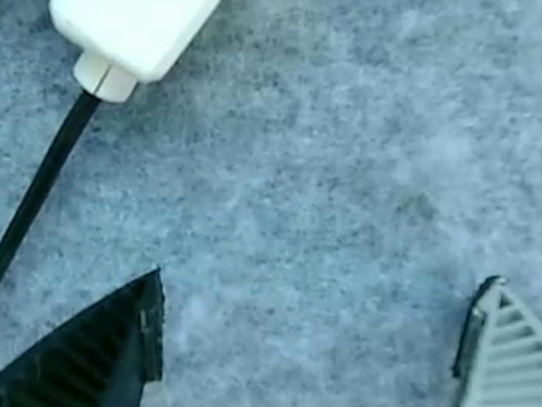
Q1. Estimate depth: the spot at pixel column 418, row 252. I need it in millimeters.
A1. Somewhere near 124 millimeters.

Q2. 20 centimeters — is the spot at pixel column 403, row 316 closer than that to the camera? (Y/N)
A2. Y.

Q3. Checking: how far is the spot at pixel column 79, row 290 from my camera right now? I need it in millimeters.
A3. 123 millimeters.

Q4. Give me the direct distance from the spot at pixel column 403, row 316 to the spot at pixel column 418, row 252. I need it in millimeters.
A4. Roughly 12 millimeters in a straight line.

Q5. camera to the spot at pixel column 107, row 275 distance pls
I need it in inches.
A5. Close to 4.8 inches.

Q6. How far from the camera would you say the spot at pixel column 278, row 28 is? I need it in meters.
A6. About 0.116 meters.

